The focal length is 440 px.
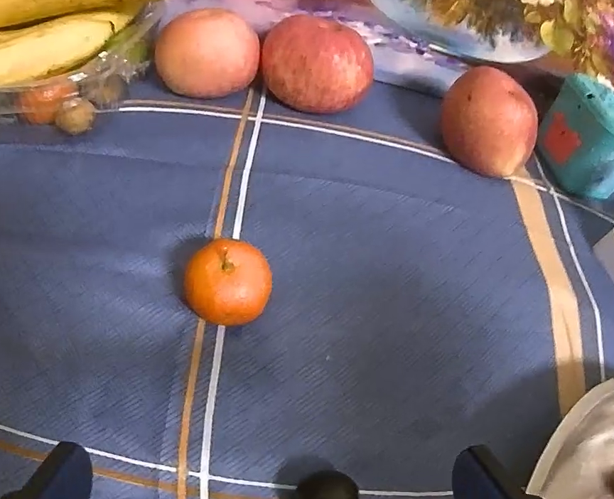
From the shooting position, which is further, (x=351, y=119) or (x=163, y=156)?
(x=351, y=119)

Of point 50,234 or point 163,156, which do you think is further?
point 163,156

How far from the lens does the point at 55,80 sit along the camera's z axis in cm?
20.7

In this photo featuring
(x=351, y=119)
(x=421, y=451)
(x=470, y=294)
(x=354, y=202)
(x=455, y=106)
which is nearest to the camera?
(x=421, y=451)

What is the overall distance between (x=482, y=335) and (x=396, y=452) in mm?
82

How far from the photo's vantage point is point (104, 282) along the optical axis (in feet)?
0.643

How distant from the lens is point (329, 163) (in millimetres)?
270

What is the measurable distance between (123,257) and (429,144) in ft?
0.734

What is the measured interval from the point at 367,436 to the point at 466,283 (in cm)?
10.8

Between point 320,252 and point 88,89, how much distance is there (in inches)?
7.01

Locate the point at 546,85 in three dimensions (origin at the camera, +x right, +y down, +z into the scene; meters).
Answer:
(0.218, -0.156, 0.336)

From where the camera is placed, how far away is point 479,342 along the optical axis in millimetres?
218

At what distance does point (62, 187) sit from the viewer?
8.83 inches

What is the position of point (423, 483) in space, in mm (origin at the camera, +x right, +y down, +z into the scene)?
(55, 103, 171)

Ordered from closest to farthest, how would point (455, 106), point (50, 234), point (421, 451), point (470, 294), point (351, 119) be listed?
point (421, 451) < point (50, 234) < point (470, 294) < point (455, 106) < point (351, 119)

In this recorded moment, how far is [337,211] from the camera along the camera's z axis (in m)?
0.248

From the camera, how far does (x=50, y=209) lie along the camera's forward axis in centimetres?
21.4

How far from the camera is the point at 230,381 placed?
0.599ft

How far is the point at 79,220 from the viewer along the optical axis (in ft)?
0.700

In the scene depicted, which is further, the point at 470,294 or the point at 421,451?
the point at 470,294

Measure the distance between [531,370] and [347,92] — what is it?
0.206 meters

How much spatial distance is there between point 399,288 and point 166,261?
0.396 feet

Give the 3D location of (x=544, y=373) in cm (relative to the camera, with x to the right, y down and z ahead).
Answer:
(13.7, 6.5, 21.5)
